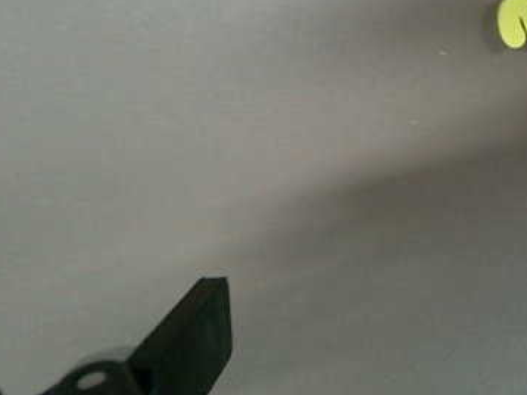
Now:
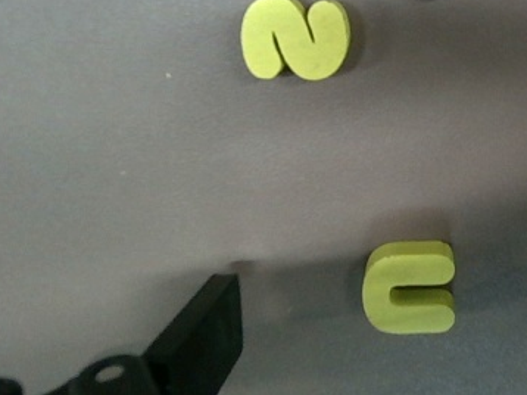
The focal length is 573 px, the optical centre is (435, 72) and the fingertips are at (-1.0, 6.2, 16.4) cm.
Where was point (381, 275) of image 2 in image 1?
out of view
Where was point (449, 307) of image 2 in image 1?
out of view
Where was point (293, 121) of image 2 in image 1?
out of view
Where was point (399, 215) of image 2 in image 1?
out of view
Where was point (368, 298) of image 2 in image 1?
out of view
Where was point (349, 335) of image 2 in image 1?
out of view
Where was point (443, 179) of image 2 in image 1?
out of view
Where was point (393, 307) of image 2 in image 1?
out of view
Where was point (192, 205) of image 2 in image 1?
[463, 139]
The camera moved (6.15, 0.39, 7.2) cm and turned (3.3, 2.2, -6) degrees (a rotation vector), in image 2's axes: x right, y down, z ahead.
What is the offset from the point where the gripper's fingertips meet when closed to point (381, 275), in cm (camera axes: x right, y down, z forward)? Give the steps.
Same point in image 1: out of view, so can't triangulate
Depth ~ 14.7 cm
Right of the camera = (x - centre x) * depth / focal length = (381 - 435) * 14.7 / 573 = -1.4 cm
Down from the camera = (y - centre y) * depth / focal length = (275 - 72) * 14.7 / 573 = 5.2 cm
Offset = (right, down, depth) - fingertips = (-1.4, 5.2, 14.7) - (-1.0, 6.2, 16.4) = (-0.4, -1.0, -1.7) cm
If I closed now, would that point be between the fingertips? maybe
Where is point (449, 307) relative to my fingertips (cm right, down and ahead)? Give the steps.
Same point in image 1: out of view, so can't triangulate
Depth ~ 15.0 cm
Right of the camera = (x - centre x) * depth / focal length = (449 - 435) * 15.0 / 573 = 0.4 cm
Down from the camera = (y - centre y) * depth / focal length = (307 - 72) * 15.0 / 573 = 6.2 cm
Offset = (right, down, depth) - fingertips = (0.4, 6.2, 15.0) - (-1.0, 6.2, 16.4) = (1.4, 0.0, -1.4) cm
If I closed now, would that point be between the fingertips? yes
